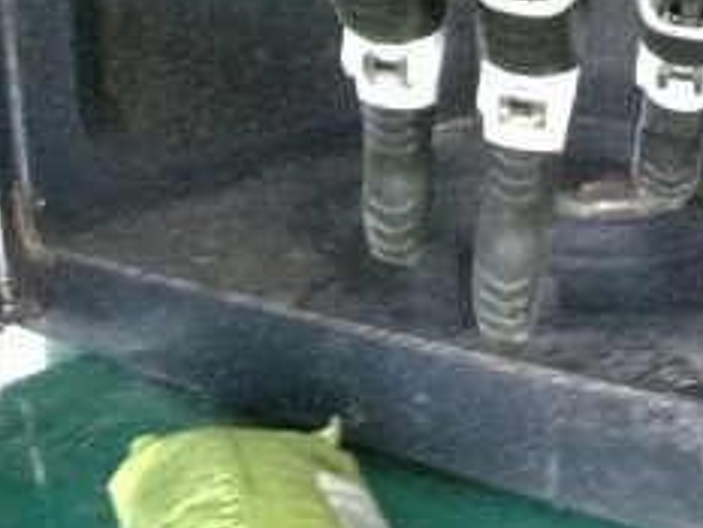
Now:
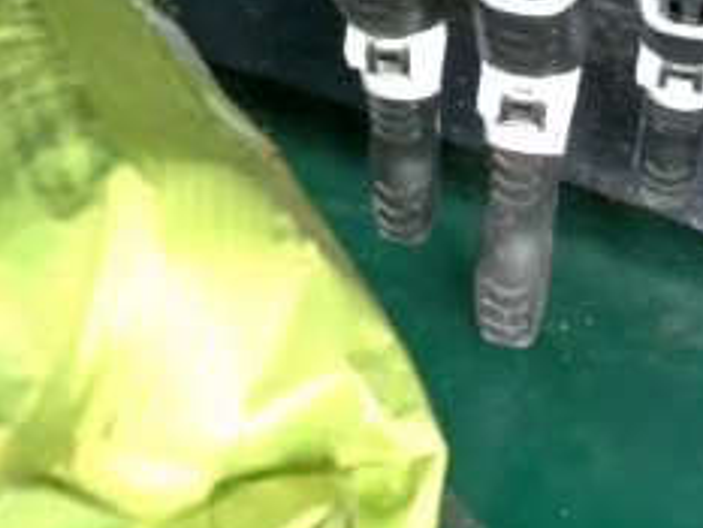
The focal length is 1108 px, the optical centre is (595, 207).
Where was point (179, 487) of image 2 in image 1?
out of view
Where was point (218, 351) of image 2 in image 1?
out of view
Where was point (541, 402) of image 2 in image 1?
out of view
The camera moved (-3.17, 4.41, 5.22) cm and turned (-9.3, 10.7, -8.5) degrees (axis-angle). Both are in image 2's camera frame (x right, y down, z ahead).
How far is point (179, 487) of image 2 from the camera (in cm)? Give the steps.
In image 1: out of view, so can't triangulate
Depth by eye ≈ 9.0 cm
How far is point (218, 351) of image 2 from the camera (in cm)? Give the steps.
In image 1: out of view, so can't triangulate
Depth by eye ≈ 9.3 cm
